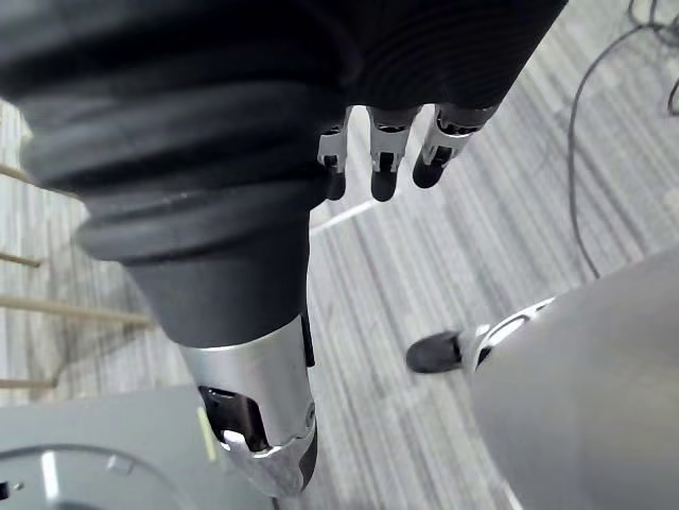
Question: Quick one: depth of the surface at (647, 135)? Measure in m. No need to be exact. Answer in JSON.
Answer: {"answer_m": 0.59}

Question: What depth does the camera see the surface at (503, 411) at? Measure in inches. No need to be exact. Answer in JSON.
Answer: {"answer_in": 6}

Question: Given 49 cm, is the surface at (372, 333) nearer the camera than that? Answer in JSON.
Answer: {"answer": false}

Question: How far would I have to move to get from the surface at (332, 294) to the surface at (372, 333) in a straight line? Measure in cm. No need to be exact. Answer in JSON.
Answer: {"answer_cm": 12}

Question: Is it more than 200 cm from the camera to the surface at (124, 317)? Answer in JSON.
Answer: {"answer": false}

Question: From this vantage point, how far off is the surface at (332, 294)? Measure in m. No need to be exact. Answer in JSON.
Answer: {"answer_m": 0.70}

